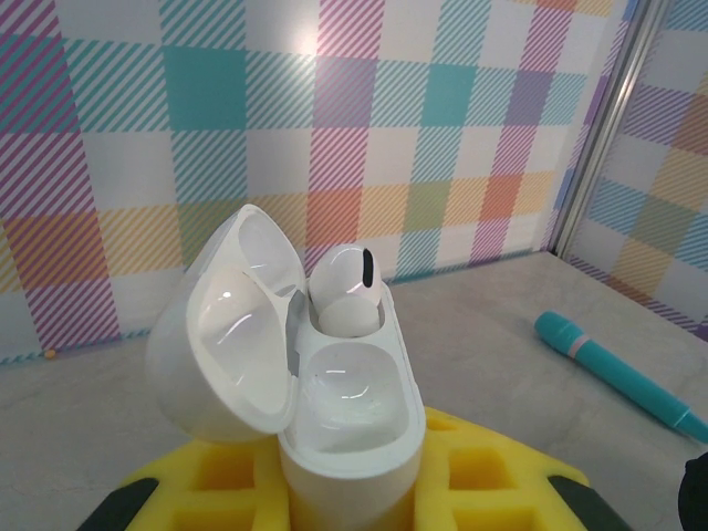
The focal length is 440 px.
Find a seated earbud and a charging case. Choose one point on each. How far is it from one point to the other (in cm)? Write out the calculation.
Seated earbud: at (345, 279), depth: about 8.5 cm
Charging case: at (245, 367), depth: about 6.0 cm
Offset in the image plane: about 1.8 cm
Depth offset = 8.5 - 6.0 = 2.5 cm
Distance = sqrt(offset in the image plane^2 + depth offset^2) = sqrt(1.8^2 + 2.5^2) = 3.1 cm
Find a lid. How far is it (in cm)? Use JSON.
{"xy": [222, 356], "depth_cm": 5.8}
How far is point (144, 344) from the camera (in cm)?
55.0
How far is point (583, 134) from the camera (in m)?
0.841
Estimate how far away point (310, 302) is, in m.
0.091
